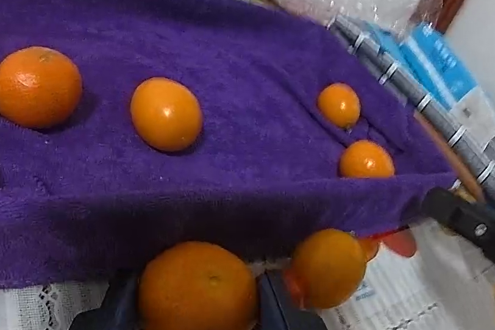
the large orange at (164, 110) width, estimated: 36 millimetres.
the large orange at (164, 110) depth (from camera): 165 millimetres.
